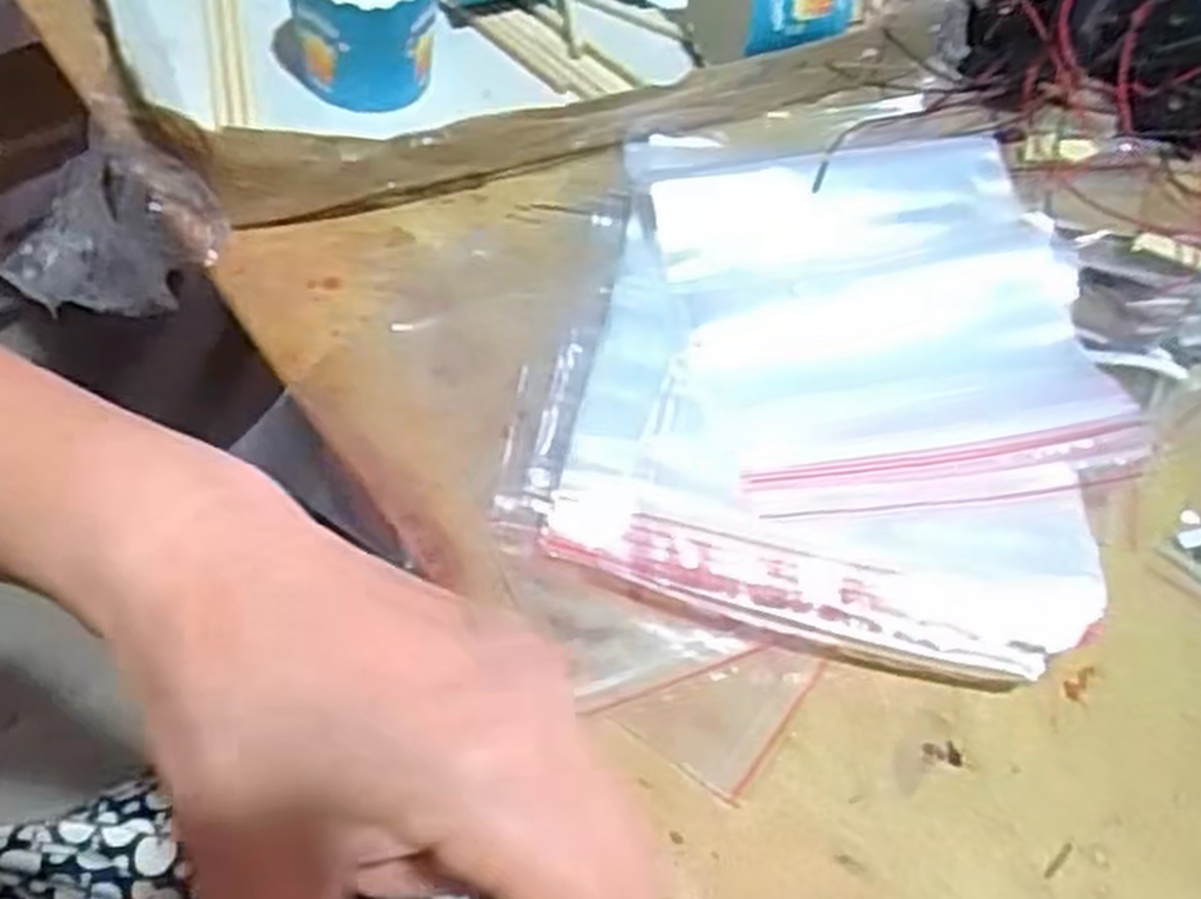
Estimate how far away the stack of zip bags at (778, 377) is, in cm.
35.7
